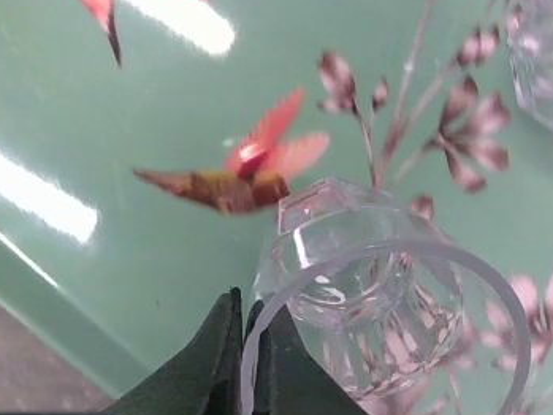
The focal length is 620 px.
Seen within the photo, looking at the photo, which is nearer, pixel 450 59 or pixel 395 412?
pixel 450 59

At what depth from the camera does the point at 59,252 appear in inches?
9.01

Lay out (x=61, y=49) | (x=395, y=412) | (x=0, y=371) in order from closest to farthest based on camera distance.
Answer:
(x=61, y=49)
(x=0, y=371)
(x=395, y=412)

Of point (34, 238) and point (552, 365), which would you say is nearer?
point (34, 238)

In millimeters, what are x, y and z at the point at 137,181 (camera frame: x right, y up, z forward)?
(-51, 9, 229)

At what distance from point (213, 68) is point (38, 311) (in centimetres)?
10.9

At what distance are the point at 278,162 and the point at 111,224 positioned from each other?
6.6 cm

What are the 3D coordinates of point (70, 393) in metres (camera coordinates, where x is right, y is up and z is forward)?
(-0.082, -0.074, 0.244)

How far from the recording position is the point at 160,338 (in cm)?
24.2

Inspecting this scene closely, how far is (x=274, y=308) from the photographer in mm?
132

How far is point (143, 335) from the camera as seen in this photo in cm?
24.1

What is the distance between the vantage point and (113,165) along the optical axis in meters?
0.226

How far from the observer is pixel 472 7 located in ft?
0.783

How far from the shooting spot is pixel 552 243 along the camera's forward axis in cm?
26.5

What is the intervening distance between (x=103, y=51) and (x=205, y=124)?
1.69 inches

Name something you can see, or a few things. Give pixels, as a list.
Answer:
- clear glass [389, 314]

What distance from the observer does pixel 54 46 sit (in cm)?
21.5
